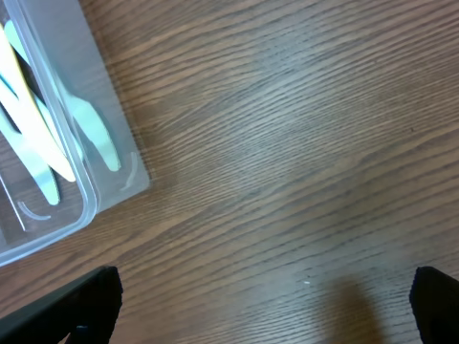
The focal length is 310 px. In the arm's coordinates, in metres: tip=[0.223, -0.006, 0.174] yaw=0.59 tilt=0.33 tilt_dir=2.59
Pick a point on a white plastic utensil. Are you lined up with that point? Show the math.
White plastic utensil: pixel (88, 119)
Spot straight below the gripper: (292, 183)
Gap right in the image ≈ -0.199 m
Gap up in the image ≈ 0.057 m
Image right, in the arm's axes = (cos(yaw), sin(yaw)) = (cos(0.59), sin(0.59)) = (0.831, 0.556)
Image up, in the arm's axes = (-sin(yaw), cos(yaw)) = (-0.556, 0.831)
Move = gap right × image right + gap up × image up = -0.199 × (0.831, 0.556) + 0.057 × (-0.556, 0.831) = (-0.197, -0.063) m
Goal = tip + move = (0.223, -0.006) + (-0.197, -0.063) = (0.026, -0.069) m
Distance to move = √((-0.197)² + (-0.063)²) = 0.207 m
Lined up (within 0.02 m)? 0.207 ≥ 0.02, so no
